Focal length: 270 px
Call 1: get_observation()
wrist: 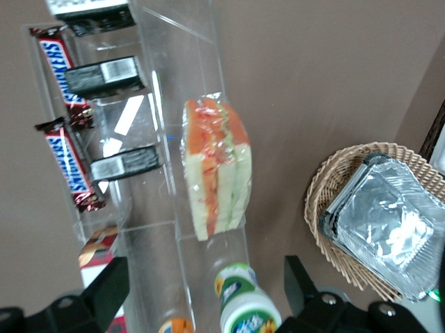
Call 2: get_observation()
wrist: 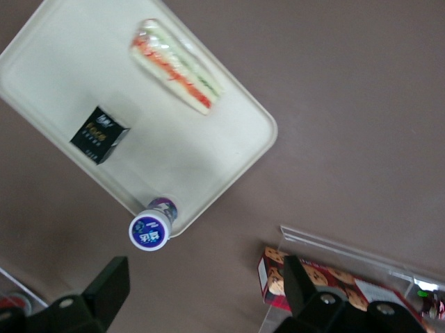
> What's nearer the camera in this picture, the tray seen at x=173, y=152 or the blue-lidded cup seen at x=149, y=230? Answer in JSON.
{"answer": "blue-lidded cup"}
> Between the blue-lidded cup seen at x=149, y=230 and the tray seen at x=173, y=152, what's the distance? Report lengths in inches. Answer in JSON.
{"answer_in": 5.1}
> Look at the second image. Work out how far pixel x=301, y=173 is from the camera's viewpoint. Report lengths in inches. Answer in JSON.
{"answer_in": 17.1}
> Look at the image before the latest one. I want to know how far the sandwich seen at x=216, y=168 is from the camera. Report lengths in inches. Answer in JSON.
{"answer_in": 7.9}
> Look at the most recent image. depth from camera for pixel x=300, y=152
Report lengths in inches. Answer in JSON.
{"answer_in": 16.8}
